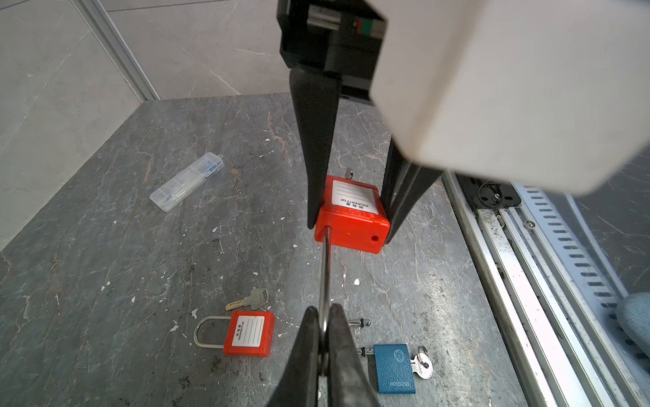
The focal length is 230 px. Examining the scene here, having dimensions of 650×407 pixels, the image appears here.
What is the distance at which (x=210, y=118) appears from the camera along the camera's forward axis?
549mm

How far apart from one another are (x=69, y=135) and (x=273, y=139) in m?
0.418

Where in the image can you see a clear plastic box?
(186, 181)

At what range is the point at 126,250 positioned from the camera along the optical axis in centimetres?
33.9

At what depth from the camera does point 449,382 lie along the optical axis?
223 millimetres

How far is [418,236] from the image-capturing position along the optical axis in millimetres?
319

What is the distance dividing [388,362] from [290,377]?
0.208 meters

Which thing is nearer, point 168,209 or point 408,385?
point 408,385

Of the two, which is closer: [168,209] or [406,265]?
[406,265]

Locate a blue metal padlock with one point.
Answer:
(393, 368)

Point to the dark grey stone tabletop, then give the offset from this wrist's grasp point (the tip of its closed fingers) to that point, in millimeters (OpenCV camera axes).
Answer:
(141,247), offset (-275, 25, 248)

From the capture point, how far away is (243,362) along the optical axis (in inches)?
9.63

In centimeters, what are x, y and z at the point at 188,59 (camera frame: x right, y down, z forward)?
(-36.0, -32.7, 60.2)

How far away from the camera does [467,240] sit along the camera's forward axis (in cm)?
32.0

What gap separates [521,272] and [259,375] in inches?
12.73

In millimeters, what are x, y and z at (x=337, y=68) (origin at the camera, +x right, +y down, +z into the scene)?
(5, -44, 87)

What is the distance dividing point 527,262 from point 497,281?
5.2cm

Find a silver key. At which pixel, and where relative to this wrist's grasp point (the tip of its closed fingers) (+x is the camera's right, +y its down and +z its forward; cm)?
[250, 298], offset (-9.1, 7.2, 18.9)

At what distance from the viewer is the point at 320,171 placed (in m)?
0.109

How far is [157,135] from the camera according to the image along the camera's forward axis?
20.54 inches

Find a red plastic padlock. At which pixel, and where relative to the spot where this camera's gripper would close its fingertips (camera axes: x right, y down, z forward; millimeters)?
(353,211), offset (17, -41, 30)

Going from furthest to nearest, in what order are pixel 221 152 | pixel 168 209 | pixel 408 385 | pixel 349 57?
pixel 221 152 > pixel 168 209 > pixel 408 385 > pixel 349 57
